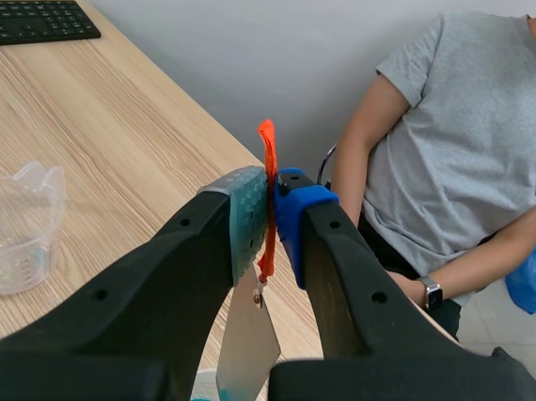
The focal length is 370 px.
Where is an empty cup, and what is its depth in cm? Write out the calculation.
Pixel: (27, 224)
Edges: (32, 161), (32, 286)
Apparent size = 286 - 161 = 125 px
True size ≈ 12.8 cm
Depth = focal length * true size / apparent size = 370 * 12.8 / 125 = 37.9 cm
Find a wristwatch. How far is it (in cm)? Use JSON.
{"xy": [432, 295], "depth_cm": 70.7}
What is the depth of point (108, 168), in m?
0.51
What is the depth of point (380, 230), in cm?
78.5
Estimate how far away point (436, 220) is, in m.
0.76
